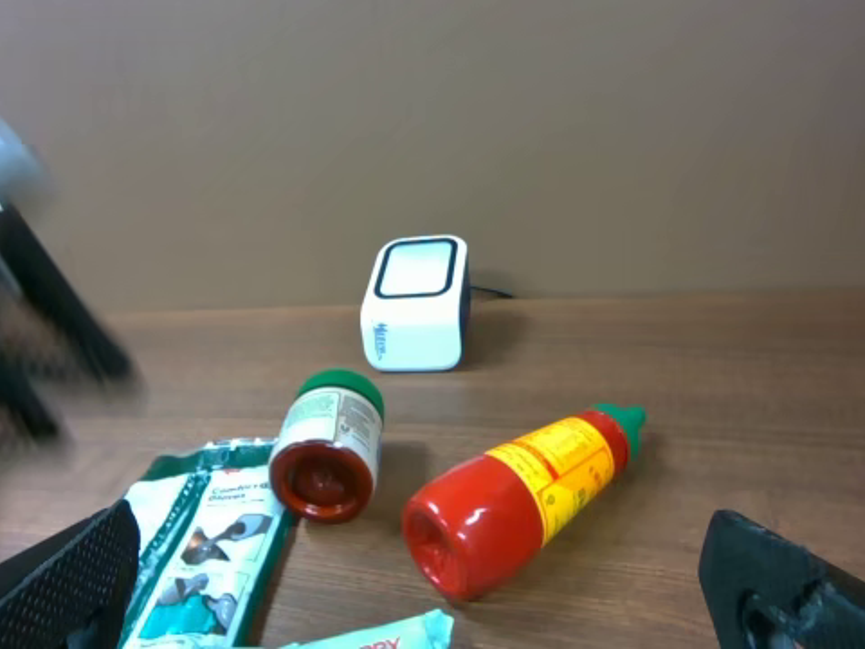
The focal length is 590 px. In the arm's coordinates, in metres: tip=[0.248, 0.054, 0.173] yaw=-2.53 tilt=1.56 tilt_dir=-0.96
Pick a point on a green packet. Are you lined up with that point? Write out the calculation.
Green packet: pixel (215, 523)
Going straight down, the gripper lands: below the picture
Error right in the picture ≈ -0.151 m
Error up in the picture ≈ 0.199 m
Picture right, in the arm's axes = (cos(yaw), sin(yaw)) = (cos(-2.53), sin(-2.53)) = (-0.819, -0.574)
Picture up, in the arm's axes = (-sin(yaw), cos(yaw)) = (0.574, -0.819)
Move = error right * picture right + error up * picture up = -0.151 * (-0.819, -0.574) + 0.199 * (0.574, -0.819) = (0.238, -0.076) m
Target = tip + move = (0.248, 0.054) + (0.238, -0.076) = (0.486, -0.022) m
Distance to move = sqrt(0.238^2 + (-0.076)^2) = 0.250 m
Lined up (within 0.02 m)? 0.250 >= 0.02, so no
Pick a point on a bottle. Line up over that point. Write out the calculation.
Bottle: pixel (483, 516)
Going straight down, the gripper lands: below the picture
Error right in the picture ≈ 0.011 m
Error up in the picture ≈ 0.140 m
Picture right, in the arm's axes = (cos(yaw), sin(yaw)) = (cos(-2.53), sin(-2.53)) = (-0.819, -0.574)
Picture up, in the arm's axes = (-sin(yaw), cos(yaw)) = (0.574, -0.819)
Move = error right * picture right + error up * picture up = 0.011 * (-0.819, -0.574) + 0.140 * (0.574, -0.819) = (0.071, -0.121) m
Target = tip + move = (0.248, 0.054) + (0.071, -0.121) = (0.319, -0.067) m
Distance to move = sqrt(0.071^2 + (-0.121)^2) = 0.140 m
Lined up already (within 0.02 m)? 0.140 >= 0.02, so no
